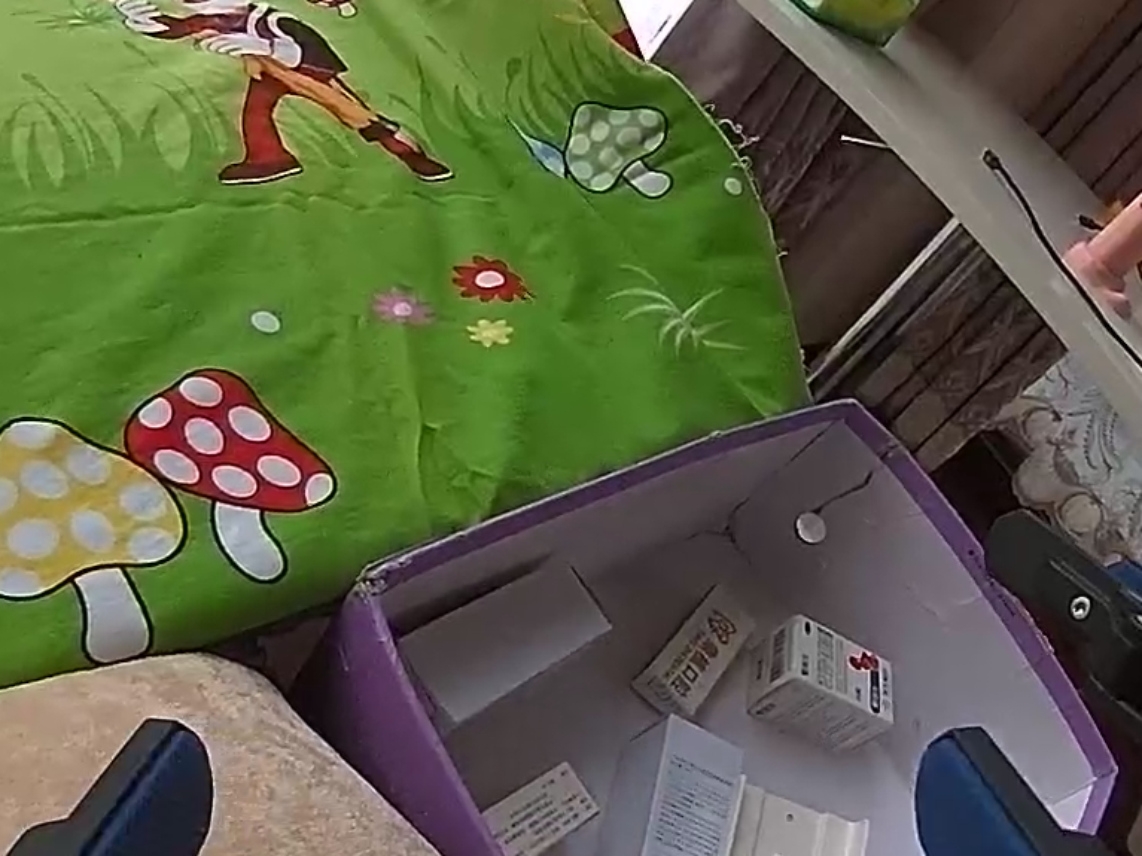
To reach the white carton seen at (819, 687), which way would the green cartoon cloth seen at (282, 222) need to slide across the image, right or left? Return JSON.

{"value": "right"}

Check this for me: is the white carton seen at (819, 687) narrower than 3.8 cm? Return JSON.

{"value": false}

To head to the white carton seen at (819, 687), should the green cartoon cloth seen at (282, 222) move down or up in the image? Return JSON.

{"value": "down"}

